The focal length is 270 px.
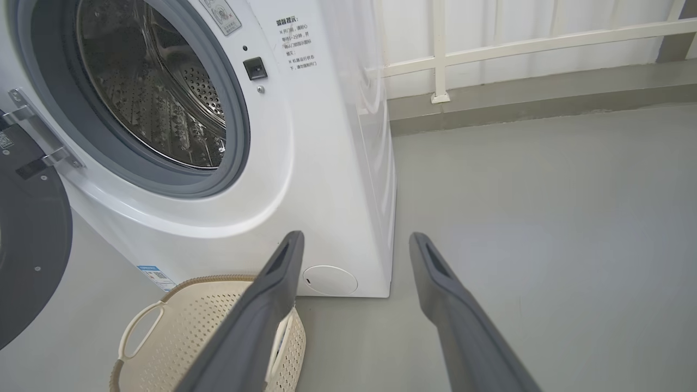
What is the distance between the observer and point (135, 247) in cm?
55.2

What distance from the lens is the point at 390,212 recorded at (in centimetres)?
59.9

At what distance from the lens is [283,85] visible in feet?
0.95

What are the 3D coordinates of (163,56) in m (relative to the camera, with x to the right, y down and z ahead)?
(-0.463, -0.347, 0.653)

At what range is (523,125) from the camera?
0.93 meters

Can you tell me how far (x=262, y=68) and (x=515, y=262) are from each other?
0.58 metres

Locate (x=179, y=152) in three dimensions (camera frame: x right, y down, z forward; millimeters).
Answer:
(-345, -85, 542)

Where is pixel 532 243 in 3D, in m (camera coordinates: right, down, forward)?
(0.398, 0.106, 0.563)

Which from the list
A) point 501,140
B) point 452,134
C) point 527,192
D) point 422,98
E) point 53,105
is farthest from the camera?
point 422,98

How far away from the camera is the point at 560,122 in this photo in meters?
0.88

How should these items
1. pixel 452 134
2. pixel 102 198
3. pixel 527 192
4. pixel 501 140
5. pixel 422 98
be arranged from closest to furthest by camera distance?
pixel 102 198, pixel 527 192, pixel 501 140, pixel 452 134, pixel 422 98

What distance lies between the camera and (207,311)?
0.56 m

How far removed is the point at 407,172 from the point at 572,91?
640 millimetres

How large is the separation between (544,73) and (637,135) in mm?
407

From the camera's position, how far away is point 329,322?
53.5 cm

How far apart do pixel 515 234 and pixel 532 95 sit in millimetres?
627

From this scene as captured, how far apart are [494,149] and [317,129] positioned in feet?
2.46

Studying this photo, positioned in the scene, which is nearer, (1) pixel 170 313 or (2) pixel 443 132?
(1) pixel 170 313

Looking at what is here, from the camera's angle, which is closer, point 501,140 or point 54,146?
point 54,146

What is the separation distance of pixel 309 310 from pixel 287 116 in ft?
1.38

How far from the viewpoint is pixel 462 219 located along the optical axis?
2.178ft

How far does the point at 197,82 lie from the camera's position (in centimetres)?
63.1

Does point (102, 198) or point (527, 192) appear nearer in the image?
point (102, 198)
